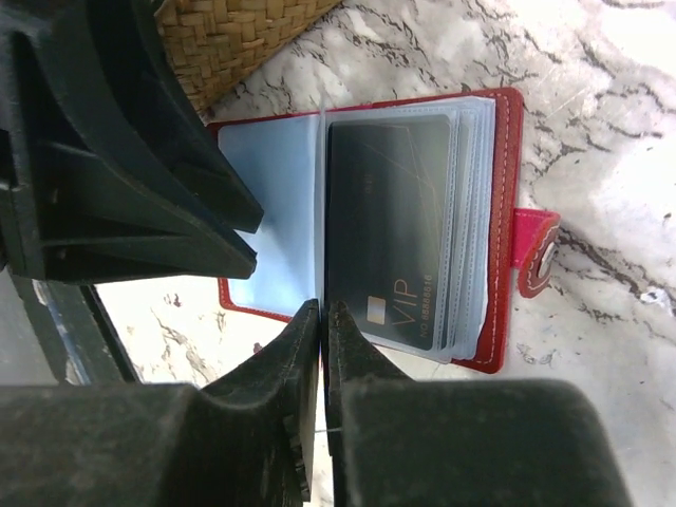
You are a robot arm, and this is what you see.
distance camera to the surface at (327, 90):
18.6 cm.
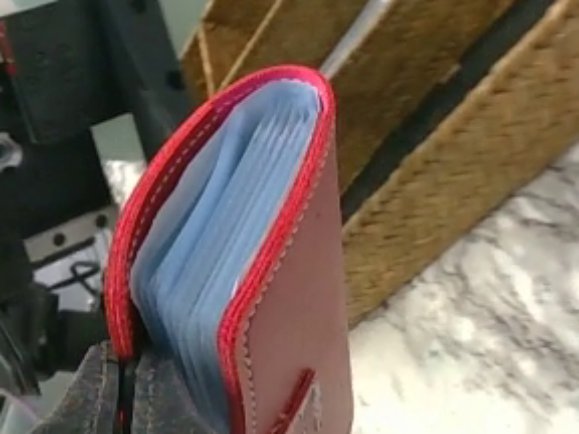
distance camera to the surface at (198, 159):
15.3 cm.
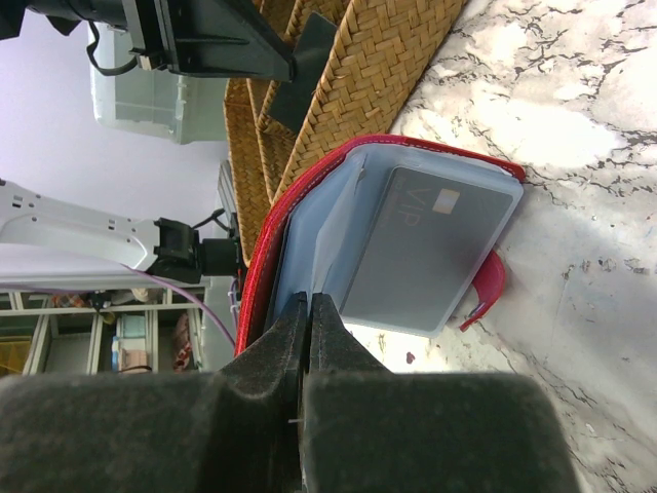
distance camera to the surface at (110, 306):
259.3 cm.
